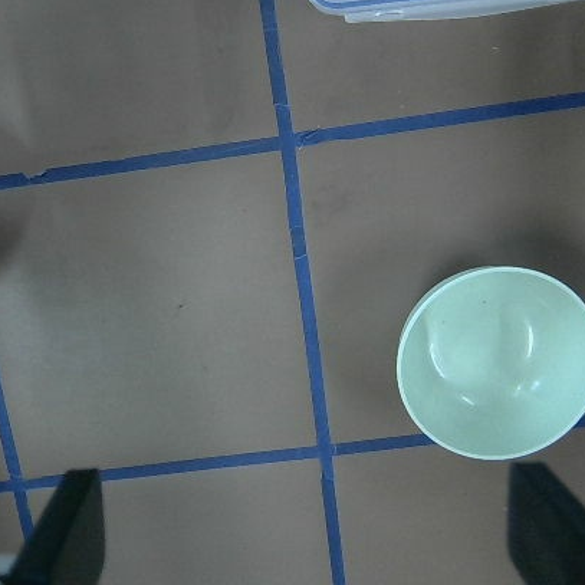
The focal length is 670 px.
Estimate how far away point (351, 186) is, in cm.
47.7
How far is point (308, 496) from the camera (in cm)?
52.7
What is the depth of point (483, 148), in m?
0.468
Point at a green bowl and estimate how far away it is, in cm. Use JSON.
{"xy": [499, 362], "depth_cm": 49.1}
